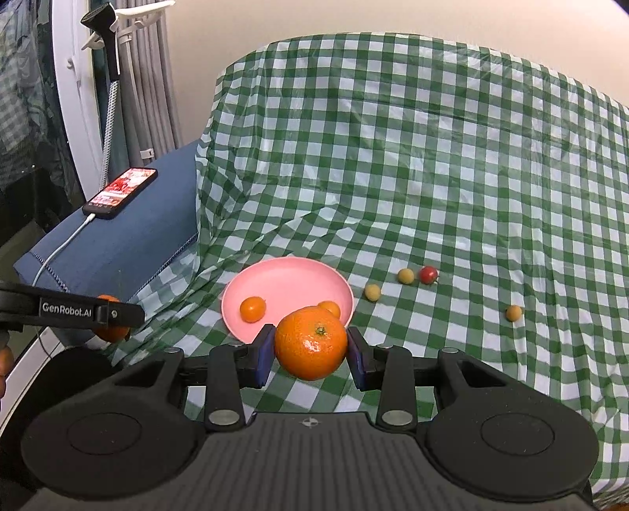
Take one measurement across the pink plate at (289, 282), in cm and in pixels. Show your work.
True size ≈ 20.0 cm
Edge pixels: (221, 308), (349, 285)
Size in pixels = sqrt((349 - 221)^2 + (308 - 285)^2) = 130 px
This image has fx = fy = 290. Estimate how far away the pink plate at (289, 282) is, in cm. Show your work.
Depth = focal length * true size / size in pixels = 290 * 20.0 / 130 = 44.6 cm
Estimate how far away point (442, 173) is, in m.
0.60
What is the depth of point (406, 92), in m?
0.58
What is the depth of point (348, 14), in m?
0.60
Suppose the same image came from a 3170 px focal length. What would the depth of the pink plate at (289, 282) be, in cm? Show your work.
Depth = focal length * true size / size in pixels = 3170 * 20.0 / 130 = 487.7 cm
